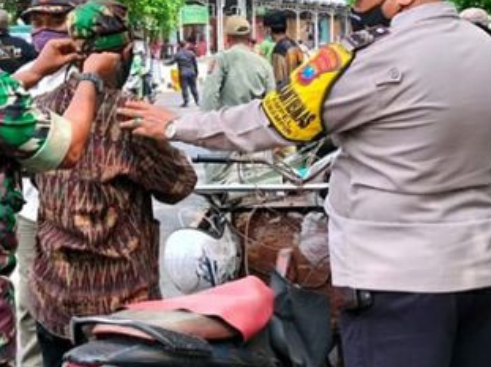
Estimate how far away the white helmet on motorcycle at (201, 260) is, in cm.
334.6
